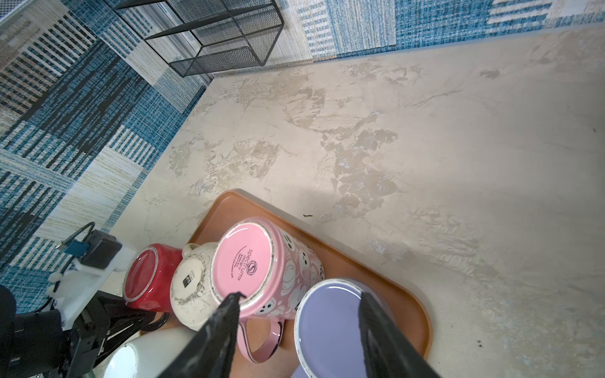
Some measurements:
Suppose a lens blur is added that grows stronger with distance from the camera. Which of the red-lined mug at (152,268) or the tall pink ghost-printed mug at (265,265) would be more blurred?
[a] the tall pink ghost-printed mug
[b] the red-lined mug
b
In a nearest-first ordering of the tall pink ghost-printed mug at (265,265) and the red-lined mug at (152,268) by distance from the camera, would placing the red-lined mug at (152,268) first be wrong or correct?
[a] wrong
[b] correct
a
In the picture, if the tall pink ghost-printed mug at (265,265) slid a little to the left, would the sideways gap between the tall pink ghost-printed mug at (265,265) and the red-lined mug at (152,268) widen?
[a] yes
[b] no
b
If the tall pink ghost-printed mug at (265,265) is going to bump into the red-lined mug at (152,268) by moving sideways, it has to move which way in the picture, right or left?
[a] left
[b] right
a
